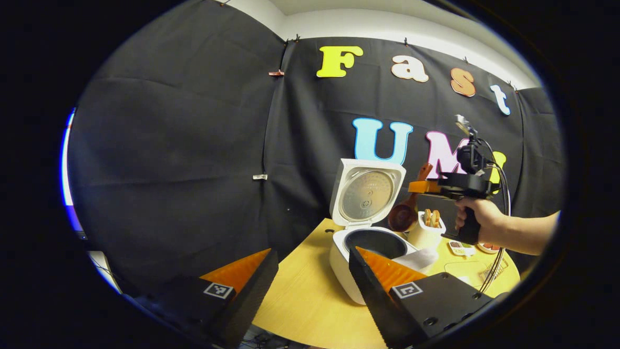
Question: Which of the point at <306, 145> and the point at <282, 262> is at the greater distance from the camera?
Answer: the point at <306, 145>

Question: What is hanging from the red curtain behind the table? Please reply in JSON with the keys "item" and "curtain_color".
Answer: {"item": "colorful letters", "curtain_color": "black, not red"}

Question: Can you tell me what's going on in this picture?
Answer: A fisheye view past two gripper fingers shows an open white rice cooker on a table, with a person's hand holding another gripper device nearby and colorful letters on a black backdrop.

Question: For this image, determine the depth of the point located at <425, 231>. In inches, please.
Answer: 19.8 inches

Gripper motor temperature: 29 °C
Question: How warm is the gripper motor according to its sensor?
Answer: 29 °C

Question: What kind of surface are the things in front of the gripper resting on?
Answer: They are on a light yellowish, wood-like table.

